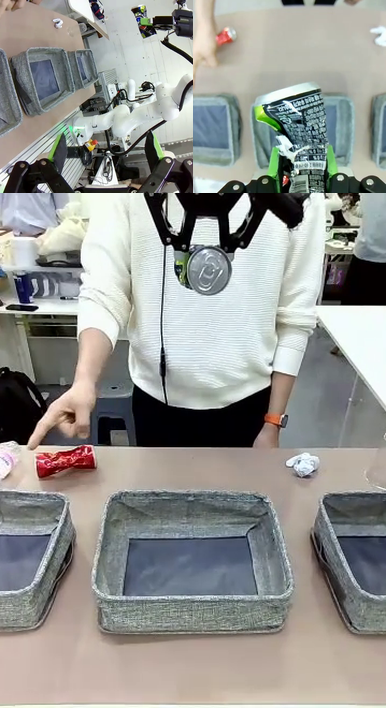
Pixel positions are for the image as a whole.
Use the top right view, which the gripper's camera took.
Input: What distance separates the dark can @ [296, 126] from the camera, in inches? Tell me briefly.
Output: Seen from the camera, the dark can @ [296, 126] lies at a depth of 4.6 inches.
Input: Could you estimate how far point [307, 157] is from the camera, in inches? Tell me briefly.
Output: Point [307, 157] has a depth from the camera of 4.6 inches.
Input: camera to point [243, 147] distance pls
(Unit: inches) Tell me briefly.
Output: The z-distance from the camera to point [243, 147] is 24.3 inches.
Input: What's the camera's distance to point [365, 79], in inches? Tell me briefly.
Output: Measured from the camera, point [365, 79] is 21.9 inches away.
Input: How much distance separates the camera from point [328, 89], in inches? Tell me briefly.
Output: Along the camera's viewing axis, point [328, 89] is 22.4 inches out.
